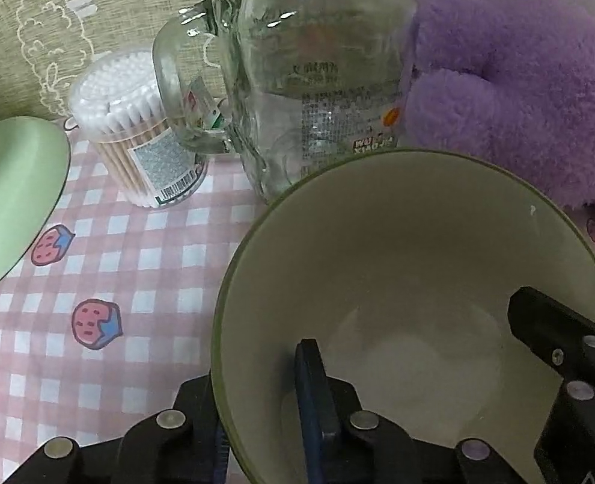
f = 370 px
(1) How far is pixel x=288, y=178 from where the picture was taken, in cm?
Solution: Roughly 16.8 cm.
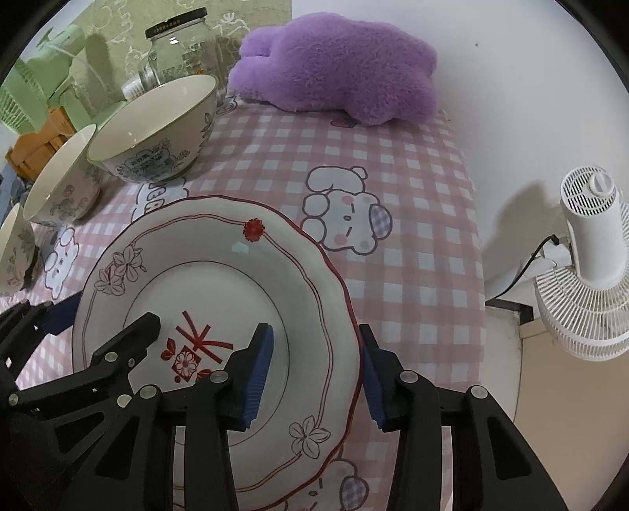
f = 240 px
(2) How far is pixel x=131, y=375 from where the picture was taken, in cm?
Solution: Roughly 11.5 cm.
